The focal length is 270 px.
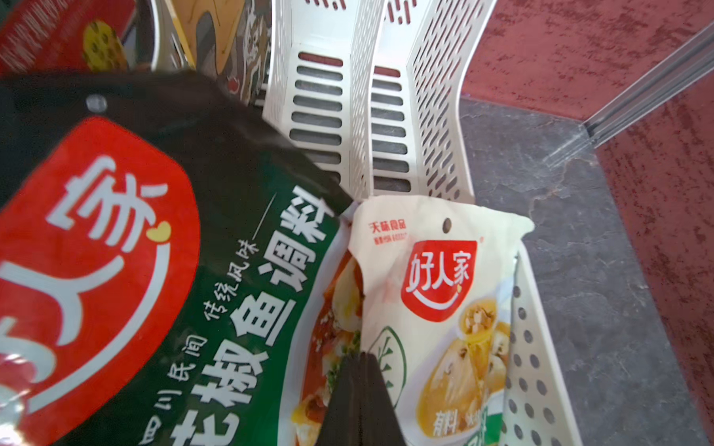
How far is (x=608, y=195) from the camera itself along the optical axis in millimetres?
367

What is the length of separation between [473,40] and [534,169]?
0.217 metres

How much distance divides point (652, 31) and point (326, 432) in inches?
20.88

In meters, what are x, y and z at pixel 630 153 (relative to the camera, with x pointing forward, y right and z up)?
(0.415, 0.428, 0.101)

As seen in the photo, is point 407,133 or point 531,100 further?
point 531,100

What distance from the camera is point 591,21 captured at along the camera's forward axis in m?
0.318

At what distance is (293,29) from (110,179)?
0.317 meters

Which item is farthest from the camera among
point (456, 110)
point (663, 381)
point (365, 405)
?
point (663, 381)

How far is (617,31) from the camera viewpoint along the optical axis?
0.327m

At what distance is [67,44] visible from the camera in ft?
0.523

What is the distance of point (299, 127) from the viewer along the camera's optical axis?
0.969 feet

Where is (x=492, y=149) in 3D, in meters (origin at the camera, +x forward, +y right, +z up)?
(0.352, 0.180, 0.091)

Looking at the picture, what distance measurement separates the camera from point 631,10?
1.007 feet

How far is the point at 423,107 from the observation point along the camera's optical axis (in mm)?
301

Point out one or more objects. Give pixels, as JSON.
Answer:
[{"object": "black-and-green packet", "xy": [145, 232]}, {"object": "white packet", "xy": [445, 299]}]

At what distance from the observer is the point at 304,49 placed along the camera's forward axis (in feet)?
1.099

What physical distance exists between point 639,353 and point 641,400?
4.4 cm

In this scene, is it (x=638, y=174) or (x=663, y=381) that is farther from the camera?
(x=638, y=174)
